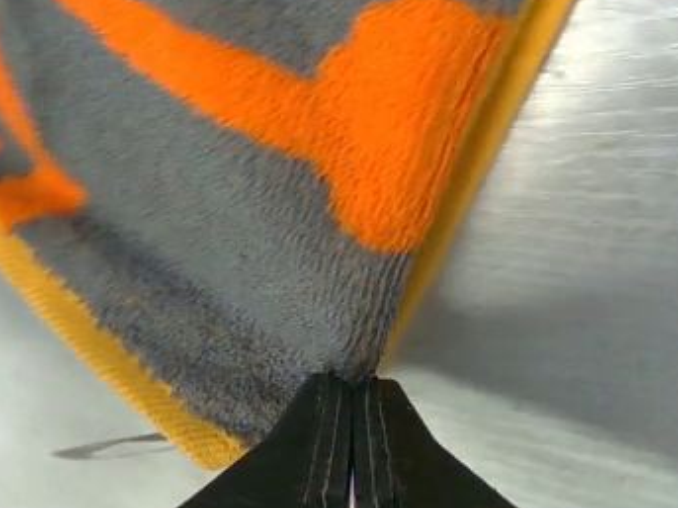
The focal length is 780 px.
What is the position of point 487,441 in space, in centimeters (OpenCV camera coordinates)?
(3.0, 3.8, 15.4)

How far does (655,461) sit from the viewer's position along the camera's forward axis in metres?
0.132

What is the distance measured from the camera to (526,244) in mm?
125

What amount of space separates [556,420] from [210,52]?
90 mm

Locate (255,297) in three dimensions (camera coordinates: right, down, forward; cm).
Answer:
(-1.6, 0.9, 15.6)

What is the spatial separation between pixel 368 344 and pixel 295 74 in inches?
1.95

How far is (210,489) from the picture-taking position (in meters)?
0.087

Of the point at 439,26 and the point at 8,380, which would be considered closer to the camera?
the point at 439,26

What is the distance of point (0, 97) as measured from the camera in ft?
0.594

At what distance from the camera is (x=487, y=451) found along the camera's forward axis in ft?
0.511

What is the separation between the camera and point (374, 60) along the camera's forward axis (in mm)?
118

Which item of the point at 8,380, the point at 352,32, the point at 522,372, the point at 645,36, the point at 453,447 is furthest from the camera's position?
the point at 8,380

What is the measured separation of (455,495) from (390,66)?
2.51 inches

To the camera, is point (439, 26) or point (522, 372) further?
point (522, 372)

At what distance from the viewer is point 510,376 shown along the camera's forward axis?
0.465 feet

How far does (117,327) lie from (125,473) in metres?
0.120

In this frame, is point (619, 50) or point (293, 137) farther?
point (293, 137)

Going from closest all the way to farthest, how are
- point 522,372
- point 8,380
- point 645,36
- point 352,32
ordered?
point 645,36
point 352,32
point 522,372
point 8,380

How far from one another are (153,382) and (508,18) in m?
0.112

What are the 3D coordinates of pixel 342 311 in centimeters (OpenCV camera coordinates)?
(0.1, 1.1, 14.3)

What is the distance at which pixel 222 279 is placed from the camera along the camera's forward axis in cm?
16.0

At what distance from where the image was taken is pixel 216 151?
14.7 centimetres

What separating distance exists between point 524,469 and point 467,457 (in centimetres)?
1.3
